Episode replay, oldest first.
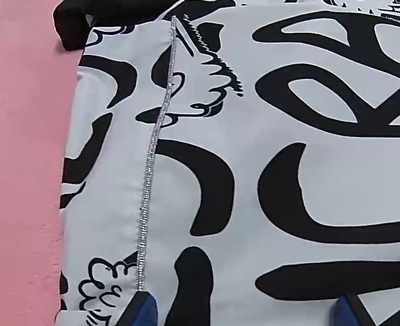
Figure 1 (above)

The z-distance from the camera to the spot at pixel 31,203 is 6.4 in.
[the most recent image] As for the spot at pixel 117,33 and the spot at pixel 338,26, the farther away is the spot at pixel 117,33.
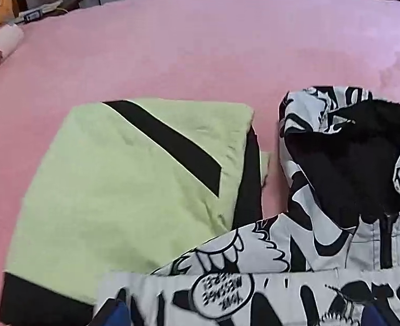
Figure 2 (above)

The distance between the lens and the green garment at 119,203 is 12.3 in.
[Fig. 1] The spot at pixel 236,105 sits 6.1 in from the camera.
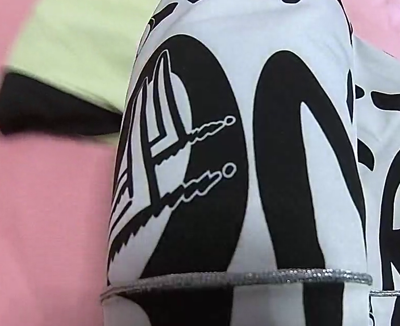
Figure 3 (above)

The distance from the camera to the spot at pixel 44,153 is 10.7 in.
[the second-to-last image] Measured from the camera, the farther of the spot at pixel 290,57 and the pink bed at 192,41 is the pink bed at 192,41.
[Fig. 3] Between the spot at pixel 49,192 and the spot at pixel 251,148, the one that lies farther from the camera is the spot at pixel 49,192.
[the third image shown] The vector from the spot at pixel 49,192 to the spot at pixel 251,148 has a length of 9.4 in.
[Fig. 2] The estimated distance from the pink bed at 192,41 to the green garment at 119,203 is 20.6 in.
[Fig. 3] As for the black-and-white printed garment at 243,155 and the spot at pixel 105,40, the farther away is the spot at pixel 105,40.
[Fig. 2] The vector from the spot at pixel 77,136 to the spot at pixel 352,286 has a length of 14.0 in.
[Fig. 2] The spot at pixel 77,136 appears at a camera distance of 15.3 in.
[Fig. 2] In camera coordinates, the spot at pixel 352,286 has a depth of 9.3 in.
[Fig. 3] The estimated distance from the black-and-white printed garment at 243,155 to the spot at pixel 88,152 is 9.3 in.
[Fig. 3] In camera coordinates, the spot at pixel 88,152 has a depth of 10.9 in.
